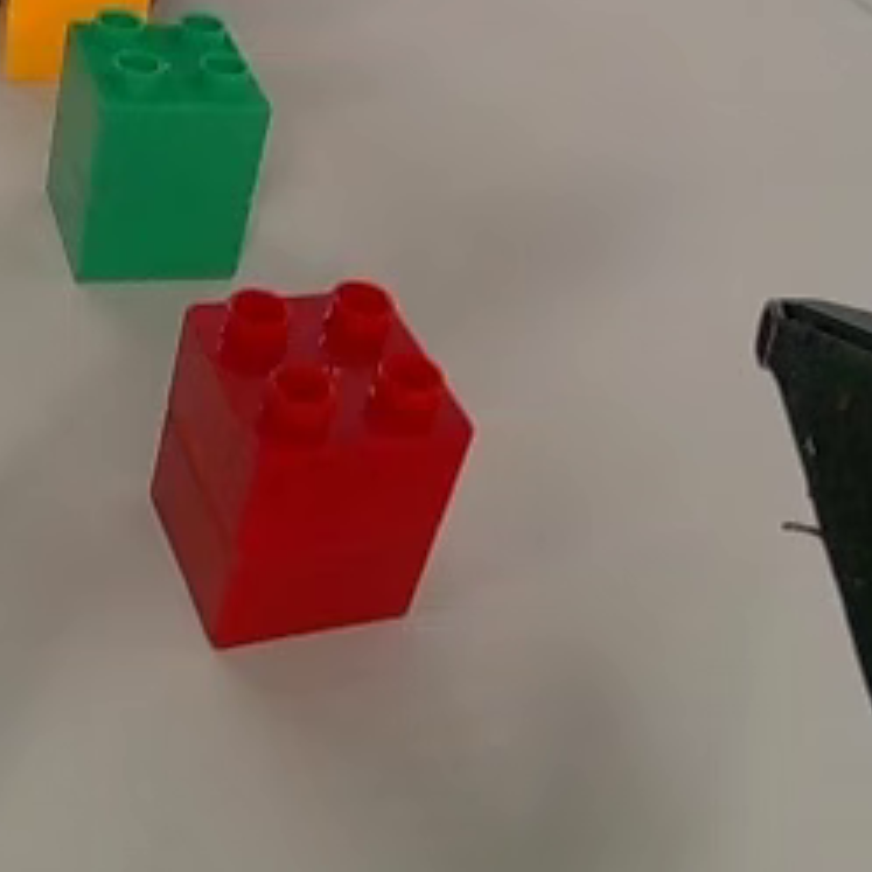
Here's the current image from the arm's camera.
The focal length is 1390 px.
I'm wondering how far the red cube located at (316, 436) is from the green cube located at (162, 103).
84 millimetres
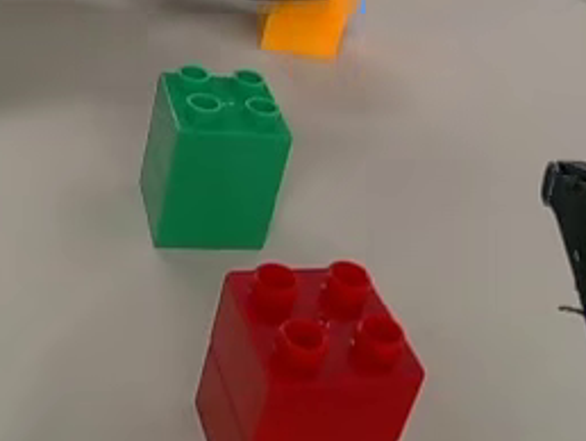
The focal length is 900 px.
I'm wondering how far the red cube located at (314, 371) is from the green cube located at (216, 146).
82 millimetres
